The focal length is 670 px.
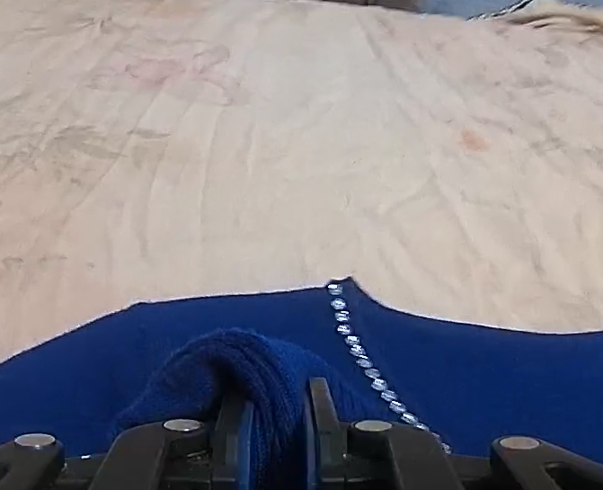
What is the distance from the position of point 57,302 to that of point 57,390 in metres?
0.054

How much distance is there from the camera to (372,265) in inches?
12.62

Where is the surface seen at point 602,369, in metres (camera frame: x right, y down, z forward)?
(0.136, 0.057, 0.280)

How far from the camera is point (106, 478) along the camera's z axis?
0.265 ft

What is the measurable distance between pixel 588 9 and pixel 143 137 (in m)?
0.491

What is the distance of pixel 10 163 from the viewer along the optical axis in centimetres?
34.5

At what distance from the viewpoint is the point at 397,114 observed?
42.9cm

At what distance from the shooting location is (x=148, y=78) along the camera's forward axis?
42.7 cm

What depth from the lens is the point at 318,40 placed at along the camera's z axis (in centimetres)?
50.0

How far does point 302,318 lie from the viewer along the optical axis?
0.282 m

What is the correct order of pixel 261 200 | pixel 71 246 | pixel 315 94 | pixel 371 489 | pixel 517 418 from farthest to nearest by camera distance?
pixel 315 94, pixel 261 200, pixel 71 246, pixel 517 418, pixel 371 489

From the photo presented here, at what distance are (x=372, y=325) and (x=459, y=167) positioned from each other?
5.75 inches

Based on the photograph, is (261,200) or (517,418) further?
(261,200)

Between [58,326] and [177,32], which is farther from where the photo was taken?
[177,32]

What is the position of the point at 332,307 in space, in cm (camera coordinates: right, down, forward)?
(1.3, 2.6, 28.8)

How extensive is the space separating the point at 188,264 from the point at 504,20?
0.481m

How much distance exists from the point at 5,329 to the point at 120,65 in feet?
0.777

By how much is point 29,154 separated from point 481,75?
1.079ft

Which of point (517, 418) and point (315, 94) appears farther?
point (315, 94)

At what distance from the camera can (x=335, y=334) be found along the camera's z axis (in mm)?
278

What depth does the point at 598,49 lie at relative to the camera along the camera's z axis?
0.576 metres

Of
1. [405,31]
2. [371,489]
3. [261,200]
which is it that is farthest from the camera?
[405,31]

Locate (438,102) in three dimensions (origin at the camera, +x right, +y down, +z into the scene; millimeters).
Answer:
(94, -96, 446)
